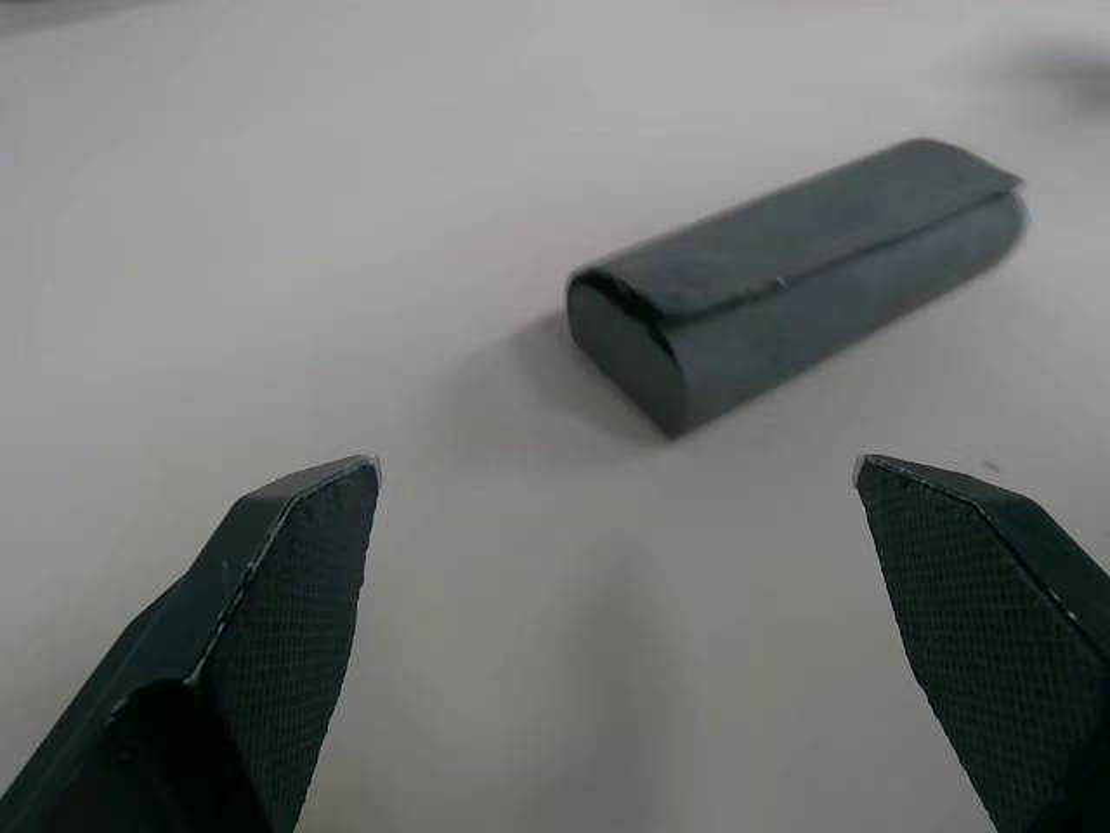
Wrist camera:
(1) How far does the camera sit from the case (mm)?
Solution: approximately 191 millimetres
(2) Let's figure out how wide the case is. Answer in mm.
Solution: approximately 55 millimetres
